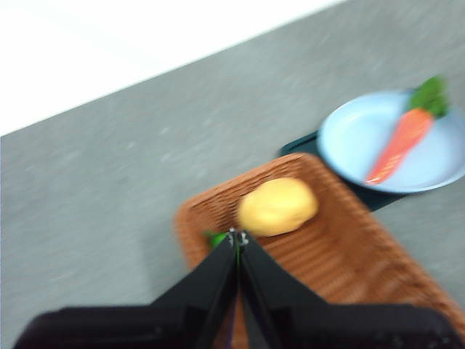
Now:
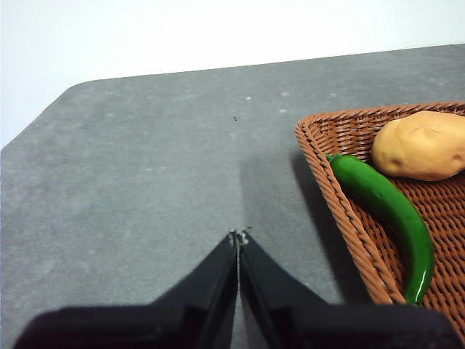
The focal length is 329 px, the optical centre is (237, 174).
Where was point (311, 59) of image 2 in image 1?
[179, 68]
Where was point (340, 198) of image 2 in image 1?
hidden
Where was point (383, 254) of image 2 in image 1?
hidden
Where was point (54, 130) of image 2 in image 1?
out of view
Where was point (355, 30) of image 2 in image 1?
[211, 30]
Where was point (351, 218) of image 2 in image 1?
hidden
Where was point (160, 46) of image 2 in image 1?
[19, 101]
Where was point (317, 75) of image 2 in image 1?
[189, 93]
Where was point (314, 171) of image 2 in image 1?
hidden
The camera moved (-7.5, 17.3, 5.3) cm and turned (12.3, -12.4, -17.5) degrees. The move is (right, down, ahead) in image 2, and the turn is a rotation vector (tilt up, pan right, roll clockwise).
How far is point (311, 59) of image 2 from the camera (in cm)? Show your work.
Same point in image 1: (179, 68)
Lens distortion: small
Corrected for the turn = (179, 68) rotated by (-12.3, 12.4, 17.5) degrees = (273, 140)
Disparity in y = 140 - 59 = 81 px
Pixels from centre = 140 - 174 = -34 px
Depth = (focal length * move down - pixels from centre * move ahead) / disparity = (329 * 17.3 - (-34) * 5.3) / 81 = (5691.7 - (-180.2)) / 81 = 5871.9 / 81 = 72.5 cm
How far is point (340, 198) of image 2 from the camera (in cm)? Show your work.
Same point in image 1: hidden, so can't triangulate
Estimated depth ~ 23.2 cm
